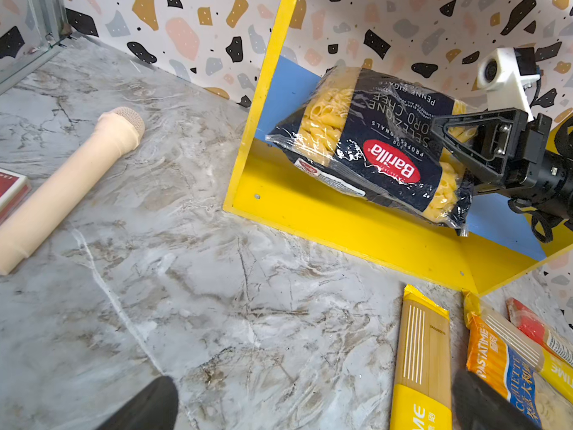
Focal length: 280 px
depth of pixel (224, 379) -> 29.2 centimetres
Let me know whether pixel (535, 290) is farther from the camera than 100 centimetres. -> No
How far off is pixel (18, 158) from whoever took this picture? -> 36.7 centimetres
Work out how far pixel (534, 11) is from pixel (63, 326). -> 78.1 centimetres
